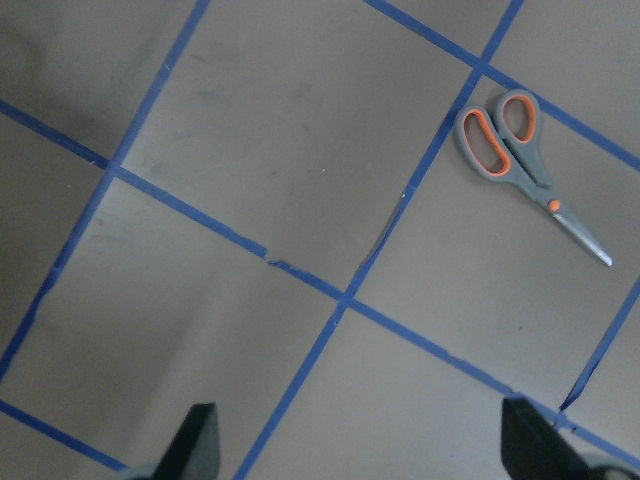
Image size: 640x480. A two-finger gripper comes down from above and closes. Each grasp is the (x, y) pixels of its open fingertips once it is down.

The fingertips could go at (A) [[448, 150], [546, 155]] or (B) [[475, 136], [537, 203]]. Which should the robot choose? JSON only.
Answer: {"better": "A", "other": "slips"}

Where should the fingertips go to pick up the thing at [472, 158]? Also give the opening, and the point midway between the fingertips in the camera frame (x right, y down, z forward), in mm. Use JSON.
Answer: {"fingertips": [[451, 157], [544, 134]], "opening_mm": 87, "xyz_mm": [158, -85, 416]}

